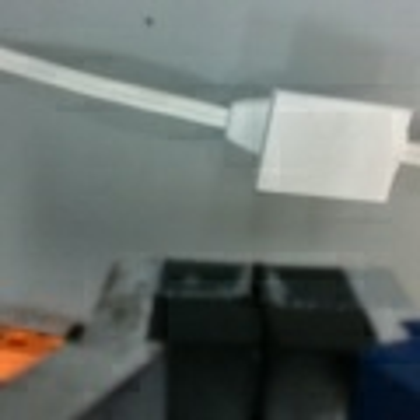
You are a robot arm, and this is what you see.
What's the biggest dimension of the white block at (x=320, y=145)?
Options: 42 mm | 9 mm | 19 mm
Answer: 42 mm
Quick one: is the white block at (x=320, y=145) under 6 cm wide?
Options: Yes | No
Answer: Yes
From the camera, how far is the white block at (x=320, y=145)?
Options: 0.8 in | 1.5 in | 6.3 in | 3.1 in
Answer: 6.3 in
